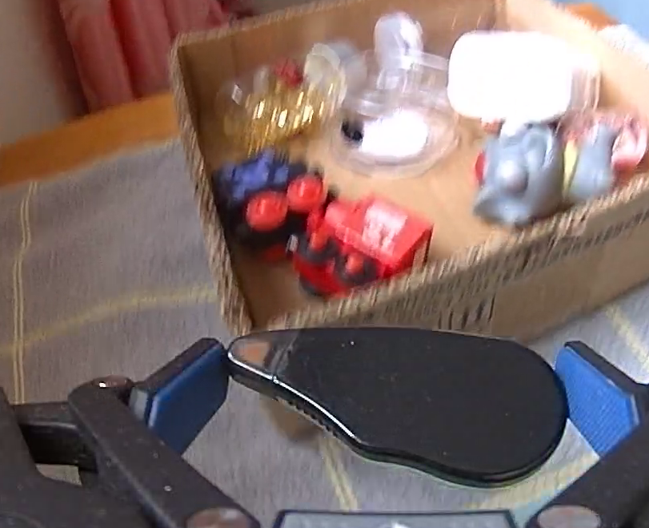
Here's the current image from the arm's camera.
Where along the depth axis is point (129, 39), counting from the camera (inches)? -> about 26.1 in
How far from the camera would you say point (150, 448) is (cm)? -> about 8.2 cm
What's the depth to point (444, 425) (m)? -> about 0.127 m
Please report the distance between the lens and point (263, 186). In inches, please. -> about 11.3 in
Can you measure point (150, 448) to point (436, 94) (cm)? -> about 32.8 cm
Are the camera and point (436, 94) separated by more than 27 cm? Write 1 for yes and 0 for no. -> 1
